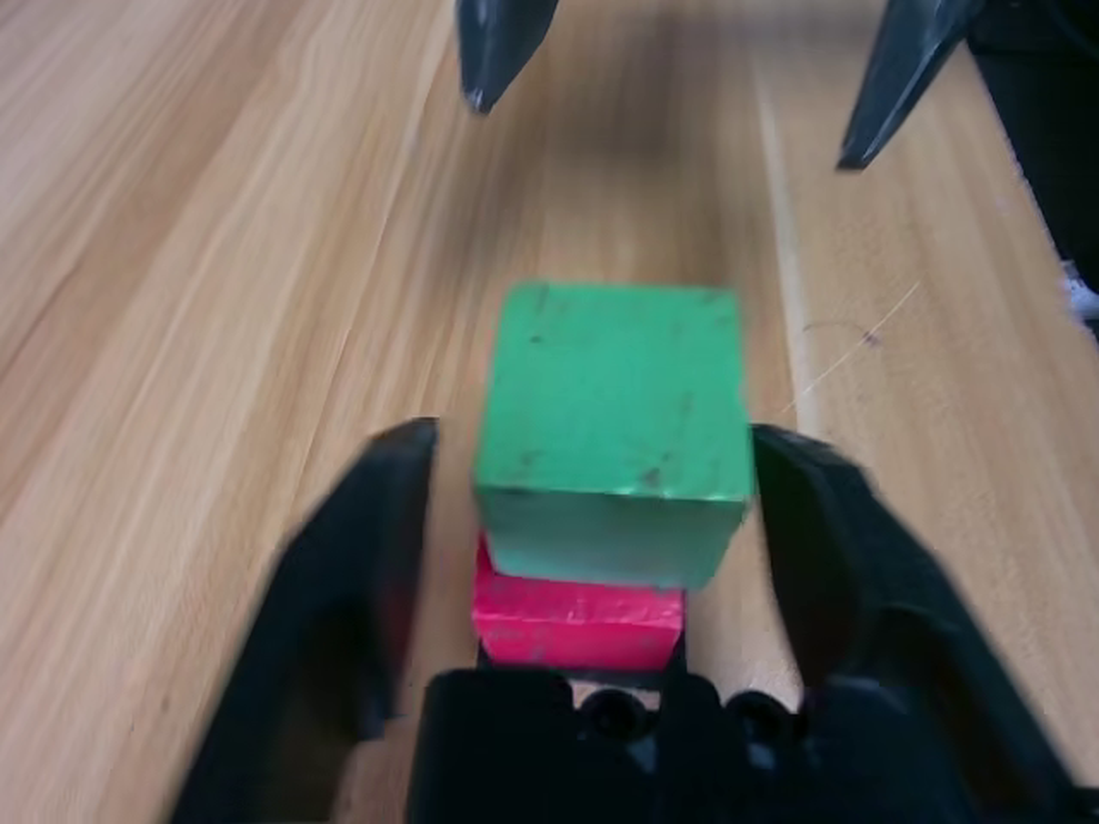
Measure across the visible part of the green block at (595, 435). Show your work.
True size ≈ 3.7 cm
Edges: (478, 432), (751, 440)
Apparent size = sqrt((751 - 478)^2 + (440 - 432)^2) = 273 px
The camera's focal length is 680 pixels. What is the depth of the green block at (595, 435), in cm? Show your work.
Depth = focal length * true size / apparent size = 680 * 3.7 / 273 = 9.2 cm
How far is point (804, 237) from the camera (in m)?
0.23
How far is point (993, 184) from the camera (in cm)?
24.3
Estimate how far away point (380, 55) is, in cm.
30.7
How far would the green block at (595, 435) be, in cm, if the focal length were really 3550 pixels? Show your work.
Depth = focal length * true size / apparent size = 3550 * 3.7 / 273 = 48.1 cm
